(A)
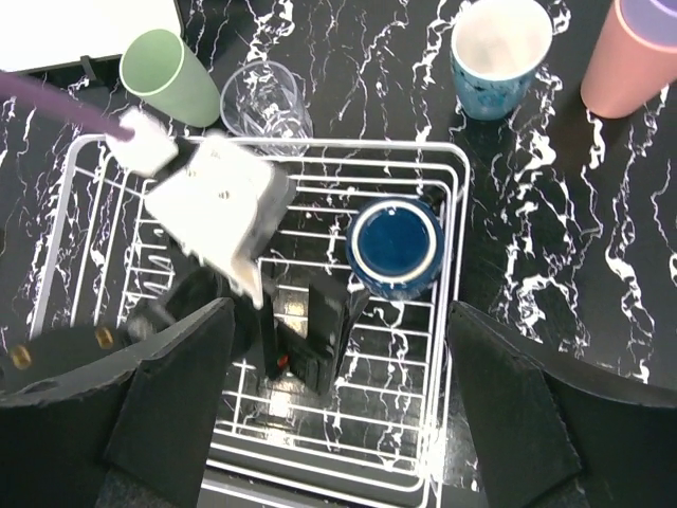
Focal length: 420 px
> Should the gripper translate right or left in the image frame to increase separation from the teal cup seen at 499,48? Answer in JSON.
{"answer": "left"}
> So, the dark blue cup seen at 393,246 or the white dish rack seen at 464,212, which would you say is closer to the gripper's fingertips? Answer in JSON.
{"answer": "dark blue cup"}
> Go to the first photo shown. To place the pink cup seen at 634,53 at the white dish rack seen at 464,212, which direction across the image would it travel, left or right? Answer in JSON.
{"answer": "left"}
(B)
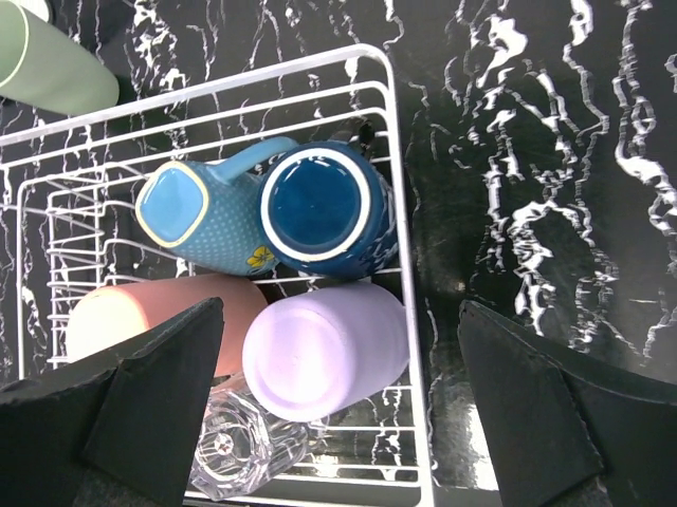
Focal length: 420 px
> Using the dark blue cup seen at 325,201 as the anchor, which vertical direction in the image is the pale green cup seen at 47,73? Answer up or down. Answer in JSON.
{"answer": "up"}
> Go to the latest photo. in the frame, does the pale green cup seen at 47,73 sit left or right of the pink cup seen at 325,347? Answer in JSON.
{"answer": "left"}
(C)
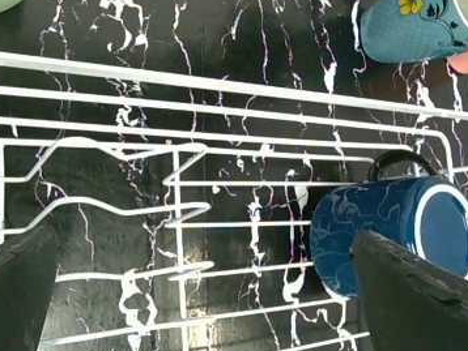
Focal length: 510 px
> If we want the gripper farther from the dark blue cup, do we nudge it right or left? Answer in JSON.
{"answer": "left"}
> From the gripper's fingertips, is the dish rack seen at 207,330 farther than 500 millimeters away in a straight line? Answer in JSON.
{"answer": false}
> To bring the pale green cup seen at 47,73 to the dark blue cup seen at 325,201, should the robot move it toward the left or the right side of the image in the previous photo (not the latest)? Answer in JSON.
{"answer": "right"}
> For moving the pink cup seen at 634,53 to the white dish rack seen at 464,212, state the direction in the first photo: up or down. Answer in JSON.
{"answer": "down"}
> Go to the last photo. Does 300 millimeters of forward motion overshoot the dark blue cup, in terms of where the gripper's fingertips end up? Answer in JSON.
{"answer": true}
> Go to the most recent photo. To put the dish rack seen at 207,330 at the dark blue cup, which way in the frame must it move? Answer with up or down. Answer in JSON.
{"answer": "up"}
